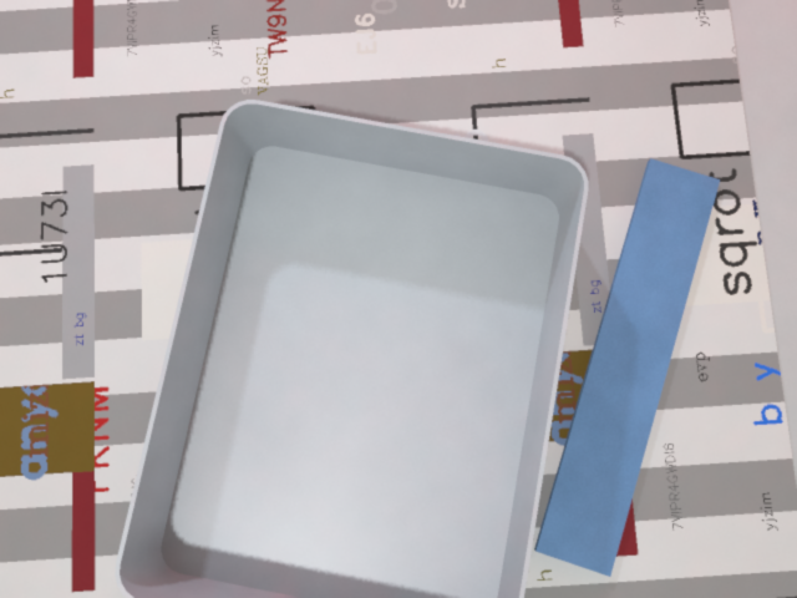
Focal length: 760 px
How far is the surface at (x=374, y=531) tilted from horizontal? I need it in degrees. 0
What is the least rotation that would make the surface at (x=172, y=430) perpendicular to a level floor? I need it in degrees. 0
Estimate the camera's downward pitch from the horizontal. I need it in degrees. 81
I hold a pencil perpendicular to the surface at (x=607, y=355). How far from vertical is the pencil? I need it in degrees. 0
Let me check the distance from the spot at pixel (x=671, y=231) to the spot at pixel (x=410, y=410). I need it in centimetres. 14.7
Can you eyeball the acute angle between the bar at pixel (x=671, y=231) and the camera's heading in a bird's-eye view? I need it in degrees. 20
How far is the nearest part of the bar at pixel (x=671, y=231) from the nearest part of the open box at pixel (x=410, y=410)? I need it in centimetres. 1.1
